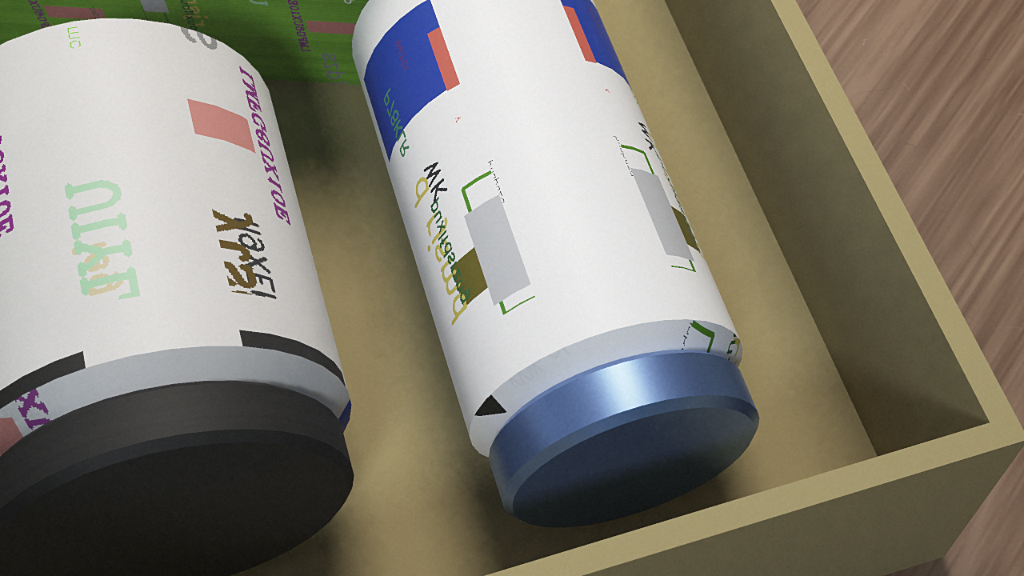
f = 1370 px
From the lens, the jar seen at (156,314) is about 28.7 cm away.
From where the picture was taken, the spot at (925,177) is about 40.3 cm away.
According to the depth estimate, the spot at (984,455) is 28.2 cm from the camera.
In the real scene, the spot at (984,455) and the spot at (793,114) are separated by 10.6 cm, point to point.
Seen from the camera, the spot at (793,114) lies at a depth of 34.9 cm.
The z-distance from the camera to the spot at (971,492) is 30.3 cm.
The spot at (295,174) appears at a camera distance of 41.0 cm.
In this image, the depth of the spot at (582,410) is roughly 29.7 cm.
